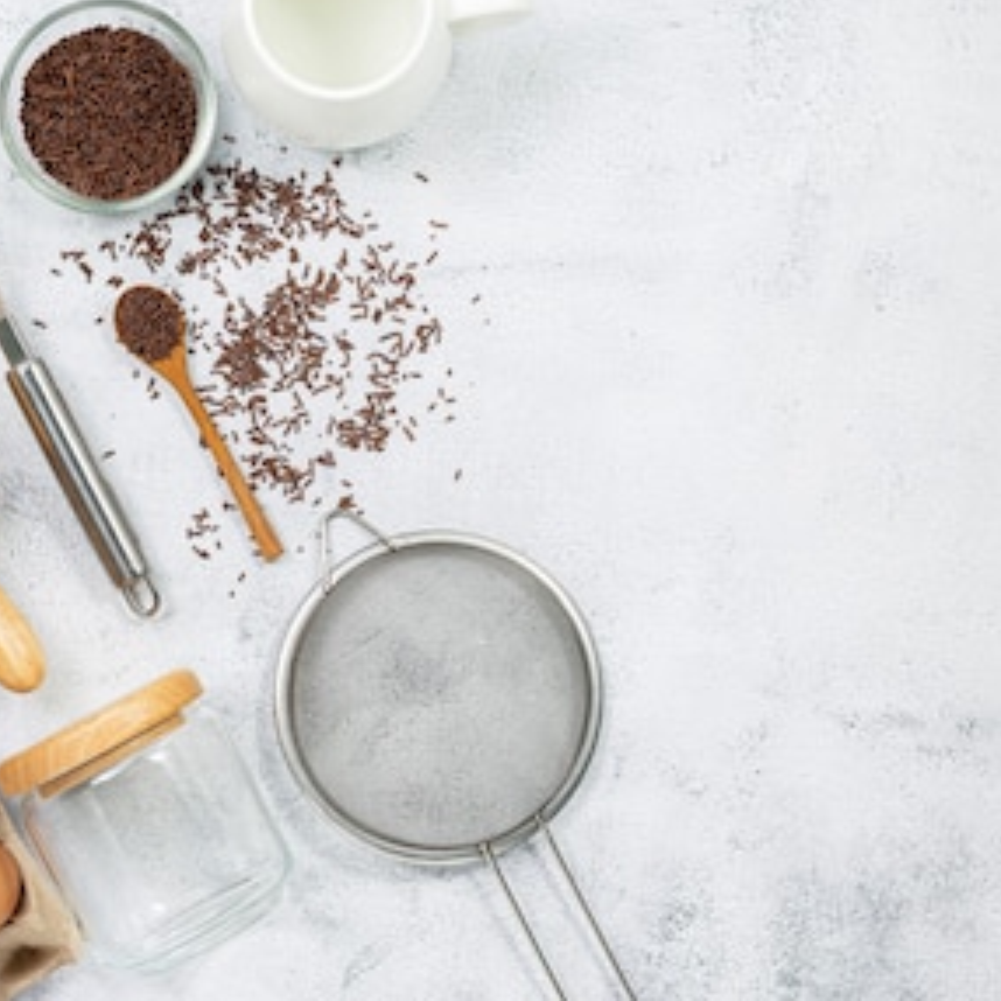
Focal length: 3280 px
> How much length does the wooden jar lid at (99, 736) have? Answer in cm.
Approx. 9.0 cm.
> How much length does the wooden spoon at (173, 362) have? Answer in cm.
Approx. 12.6 cm.
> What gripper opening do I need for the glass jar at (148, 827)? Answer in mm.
Approx. 91 mm.
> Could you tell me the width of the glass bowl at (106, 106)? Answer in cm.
Approx. 9.1 cm.
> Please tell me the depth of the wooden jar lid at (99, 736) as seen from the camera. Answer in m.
Approx. 1.321 m.
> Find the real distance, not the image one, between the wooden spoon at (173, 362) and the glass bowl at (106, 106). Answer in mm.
Approx. 111 mm.
